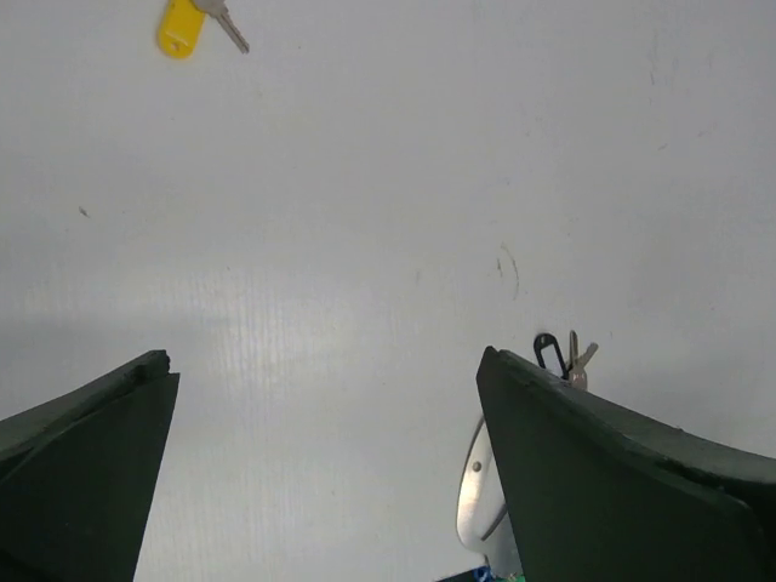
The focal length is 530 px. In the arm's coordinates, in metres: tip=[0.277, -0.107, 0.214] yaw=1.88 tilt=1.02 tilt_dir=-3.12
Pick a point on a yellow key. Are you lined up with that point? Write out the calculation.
Yellow key: at (171, 43)
Spot straight below the gripper: (204, 349)
Gap right in the picture ≈ -0.027 m
Gap up in the picture ≈ 0.188 m
Picture right, in the arm's axes = (cos(yaw), sin(yaw)) = (cos(1.88), sin(1.88)) = (-0.304, 0.953)
Picture up, in the arm's axes = (-sin(yaw), cos(yaw)) = (-0.953, -0.304)
Move = gap right × picture right + gap up × picture up = -0.027 × (-0.304, 0.953) + 0.188 × (-0.953, -0.304) = (-0.171, -0.083) m
Goal = tip + move = (0.277, -0.107) + (-0.171, -0.083) = (0.106, -0.190) m
Length of the move = √((-0.171)² + (-0.083)²) = 0.190 m
Lined up (within 0.02 m)? 0.190 ≥ 0.02, so no
